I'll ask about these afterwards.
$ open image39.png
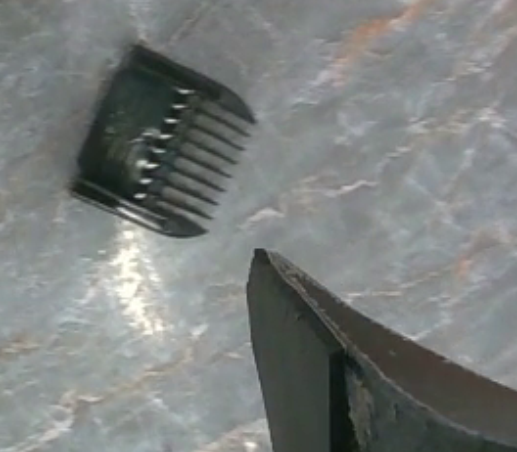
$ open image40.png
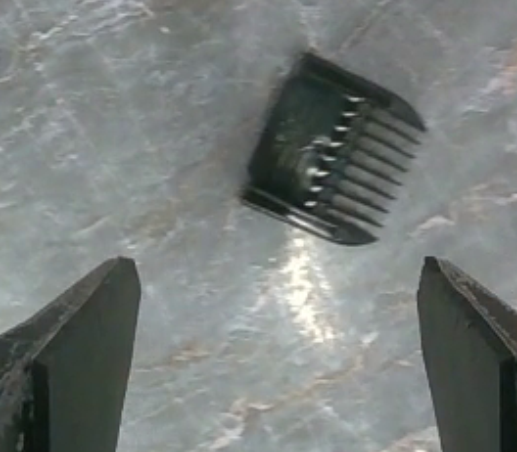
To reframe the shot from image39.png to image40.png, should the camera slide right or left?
left
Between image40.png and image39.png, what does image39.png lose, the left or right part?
left
